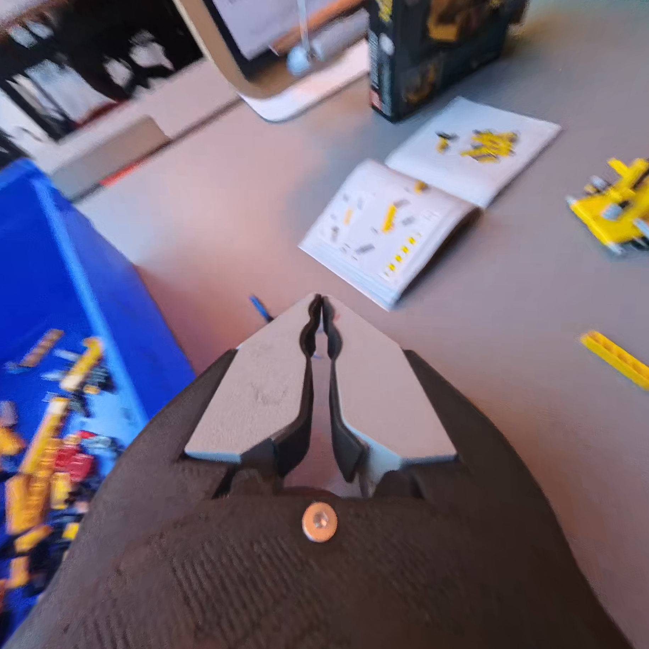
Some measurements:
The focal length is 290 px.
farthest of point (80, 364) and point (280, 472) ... point (80, 364)
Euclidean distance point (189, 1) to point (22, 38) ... 151.5 cm
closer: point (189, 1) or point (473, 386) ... point (473, 386)
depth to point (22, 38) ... 103.4 cm
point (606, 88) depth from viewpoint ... 26.4 cm
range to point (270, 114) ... 35.3 cm
